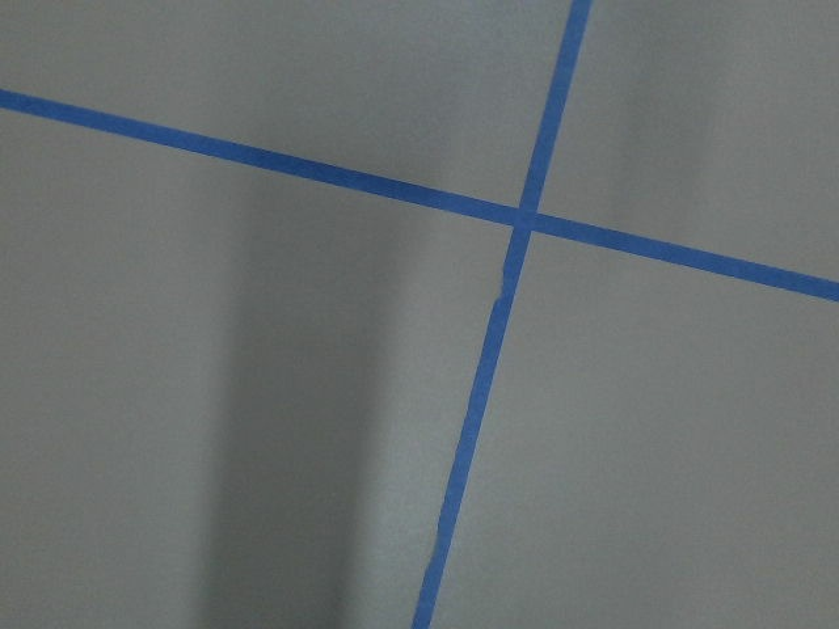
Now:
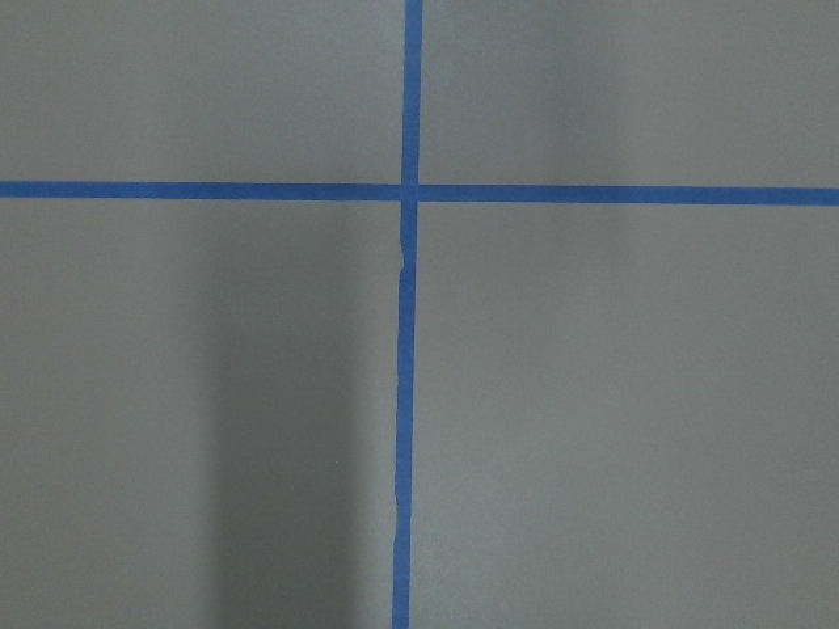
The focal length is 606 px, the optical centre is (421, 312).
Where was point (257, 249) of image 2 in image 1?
[349, 243]
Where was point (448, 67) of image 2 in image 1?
[600, 91]
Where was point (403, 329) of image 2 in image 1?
[484, 361]
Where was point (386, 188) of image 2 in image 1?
[498, 208]
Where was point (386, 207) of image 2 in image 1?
[493, 229]
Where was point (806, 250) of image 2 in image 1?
out of view
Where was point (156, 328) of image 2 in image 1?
[227, 302]
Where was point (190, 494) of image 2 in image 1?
[228, 478]
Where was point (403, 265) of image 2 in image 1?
[499, 294]
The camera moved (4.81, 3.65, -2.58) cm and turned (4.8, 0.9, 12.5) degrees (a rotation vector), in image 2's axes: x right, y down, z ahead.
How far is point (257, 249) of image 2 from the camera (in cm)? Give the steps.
In image 1: (349, 243)
Lens distortion: small
With the camera's turn undone = (349, 243) rotated by (-4.8, -0.9, -12.5) degrees = (332, 312)
Disparity in x = 332 − 257 = 75 px
Pixels from centre = 332 − 421 = -89 px
Depth = (focal length × move right − pixels from centre × move ahead) ÷ disparity = (606 × 4.81 − (-89) × (-2.58)) ÷ 75 = (2914.86 − 229.62) ÷ 75 = 2685.24 ÷ 75 = 35.8 cm
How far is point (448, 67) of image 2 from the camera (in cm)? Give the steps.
In image 1: (600, 91)
Lens distortion: small
With the camera's turn undone = (600, 91) rotated by (-4.8, -0.9, -12.5) degrees = (540, 116)
Disparity in x = 540 − 448 = 92 px
Pixels from centre = 540 − 421 = 119 px
Depth = (focal length × move right − pixels from centre × move ahead) ÷ disparity = (606 × 4.81 − 119 × (-2.58)) ÷ 92 = (2914.86 − (-307.02)) ÷ 92 = 3221.88 ÷ 92 = 35.0 cm
